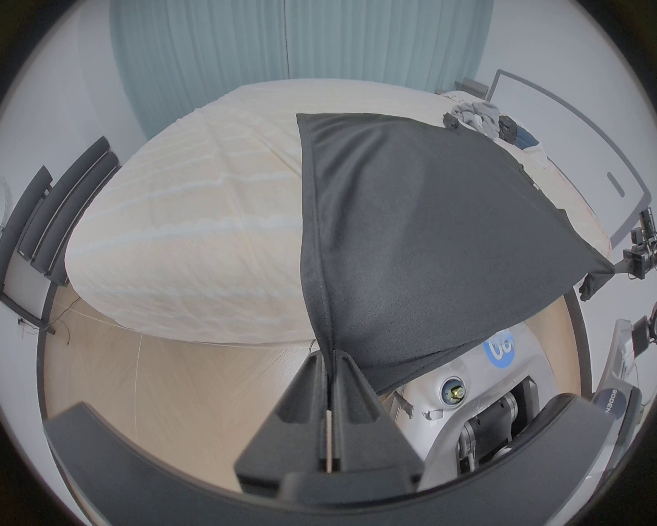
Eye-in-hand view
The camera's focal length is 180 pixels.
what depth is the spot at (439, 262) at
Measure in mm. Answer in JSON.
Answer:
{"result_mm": 140}
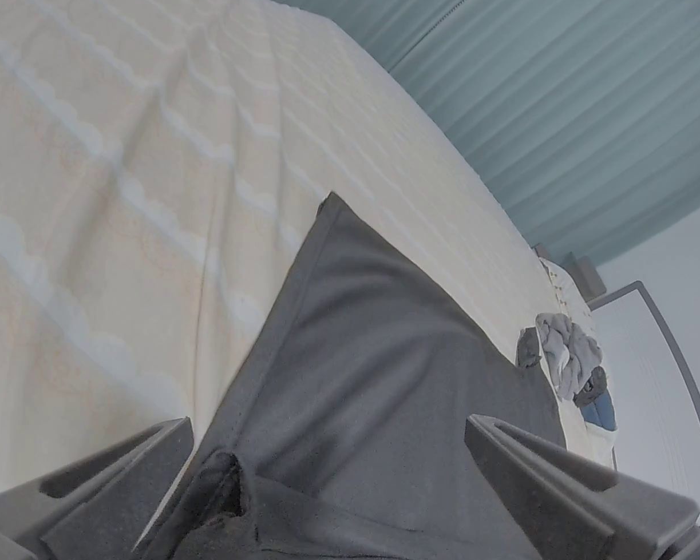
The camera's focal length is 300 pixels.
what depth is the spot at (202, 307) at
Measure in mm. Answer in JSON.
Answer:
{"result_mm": 147}
